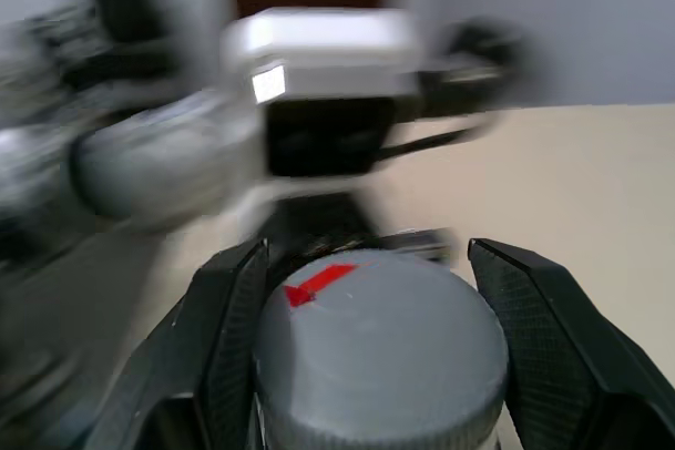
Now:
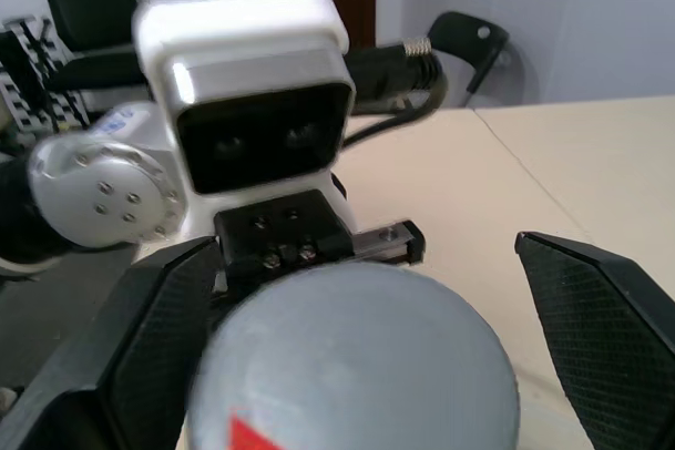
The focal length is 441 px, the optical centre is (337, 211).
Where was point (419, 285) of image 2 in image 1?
moved
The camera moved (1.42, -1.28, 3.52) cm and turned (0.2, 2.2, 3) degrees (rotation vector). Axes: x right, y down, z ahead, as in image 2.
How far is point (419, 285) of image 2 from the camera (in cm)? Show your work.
Same point in image 1: it moved, so can't triangulate
Estimated depth ≈ 8.2 cm
